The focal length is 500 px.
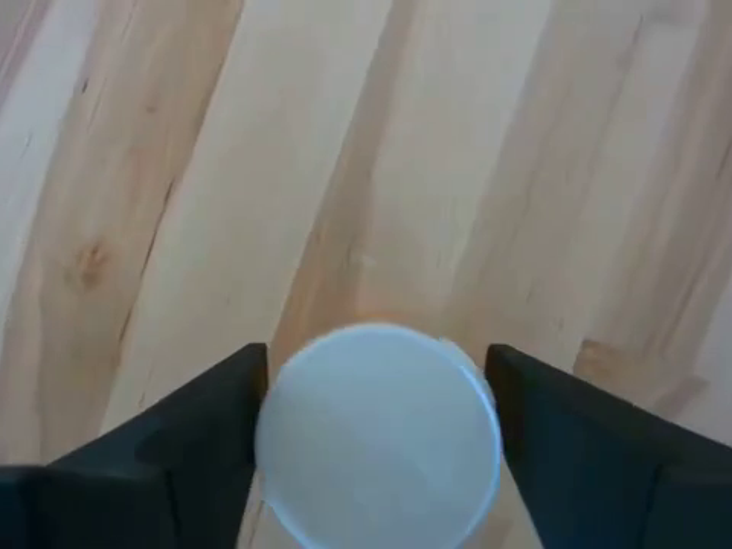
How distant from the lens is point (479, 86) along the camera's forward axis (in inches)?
6.23

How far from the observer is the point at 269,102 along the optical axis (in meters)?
0.157

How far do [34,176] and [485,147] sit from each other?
0.148 metres

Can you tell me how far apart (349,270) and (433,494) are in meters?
0.084

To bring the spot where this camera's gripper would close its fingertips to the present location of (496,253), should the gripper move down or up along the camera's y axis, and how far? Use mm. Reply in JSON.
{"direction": "up", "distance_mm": 27}

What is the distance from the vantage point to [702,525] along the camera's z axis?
0.053 m

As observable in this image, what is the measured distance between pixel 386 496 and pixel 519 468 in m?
0.025

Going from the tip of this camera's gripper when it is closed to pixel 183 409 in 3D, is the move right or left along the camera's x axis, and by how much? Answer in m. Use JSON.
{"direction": "left", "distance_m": 0.030}

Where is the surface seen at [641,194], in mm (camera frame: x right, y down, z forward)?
(86, -25, 161)

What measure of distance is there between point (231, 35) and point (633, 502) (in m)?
0.160

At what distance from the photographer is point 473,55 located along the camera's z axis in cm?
15.8

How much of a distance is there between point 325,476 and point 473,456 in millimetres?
27

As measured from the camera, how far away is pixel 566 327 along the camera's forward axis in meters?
0.162

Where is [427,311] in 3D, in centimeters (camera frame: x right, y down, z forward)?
(2.0, 1.2, 16.1)

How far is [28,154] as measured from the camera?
156 millimetres

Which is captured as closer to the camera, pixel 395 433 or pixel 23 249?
pixel 395 433

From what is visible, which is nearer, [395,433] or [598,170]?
[395,433]

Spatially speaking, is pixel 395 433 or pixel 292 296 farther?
pixel 292 296

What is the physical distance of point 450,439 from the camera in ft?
0.290

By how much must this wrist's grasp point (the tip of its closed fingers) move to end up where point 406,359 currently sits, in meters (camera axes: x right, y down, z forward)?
(0.004, -0.005, -0.021)

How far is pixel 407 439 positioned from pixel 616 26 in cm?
14.6

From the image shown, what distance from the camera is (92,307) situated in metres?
0.158

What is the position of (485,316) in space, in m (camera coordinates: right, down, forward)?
(0.038, 0.014, 0.161)

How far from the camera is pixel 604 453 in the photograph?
0.068m

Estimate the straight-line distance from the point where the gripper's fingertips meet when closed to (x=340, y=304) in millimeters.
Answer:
53
